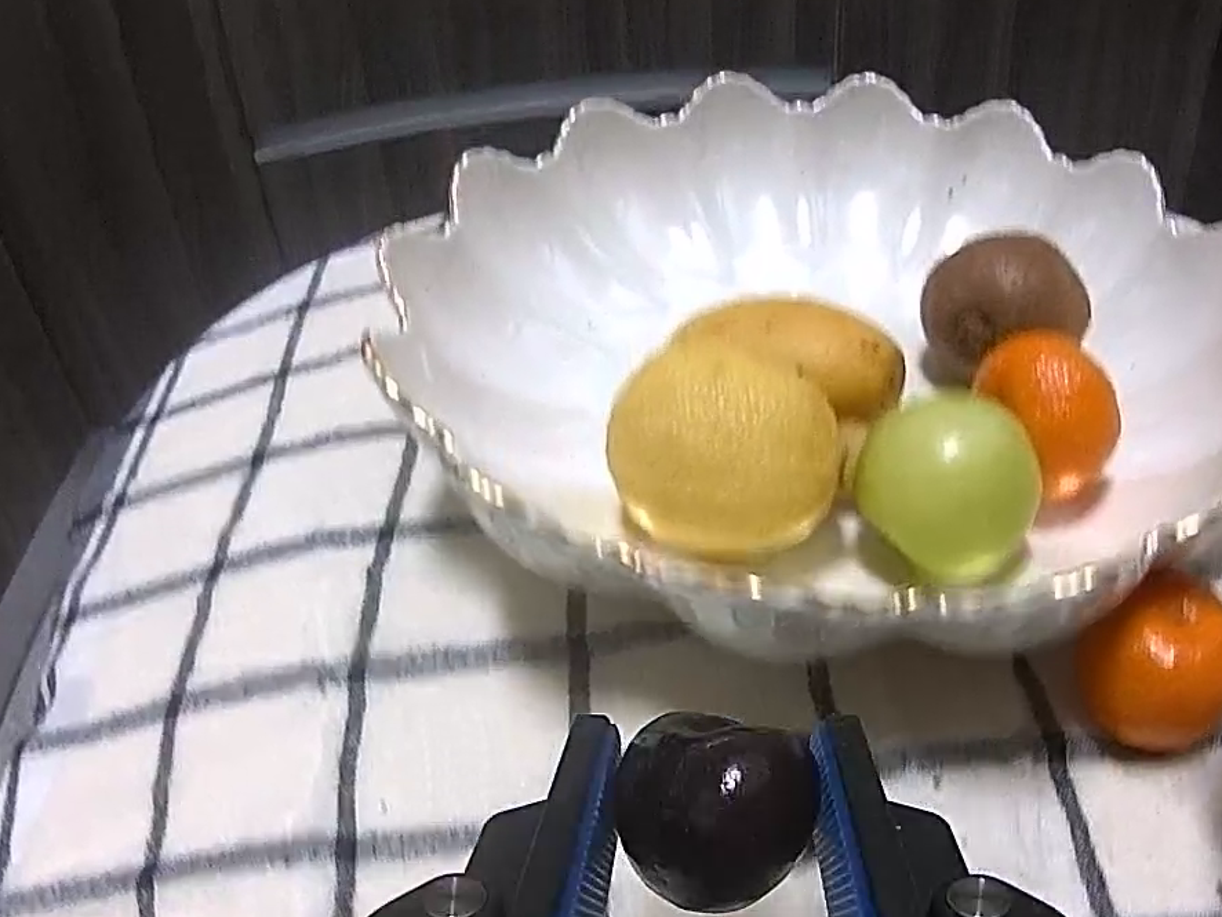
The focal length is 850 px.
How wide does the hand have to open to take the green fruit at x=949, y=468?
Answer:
4.8 cm.
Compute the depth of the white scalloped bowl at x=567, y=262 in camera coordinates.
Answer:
31.0 cm.
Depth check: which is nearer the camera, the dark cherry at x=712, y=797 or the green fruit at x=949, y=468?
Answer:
The dark cherry.
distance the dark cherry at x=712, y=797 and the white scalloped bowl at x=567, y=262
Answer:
25.4 cm.
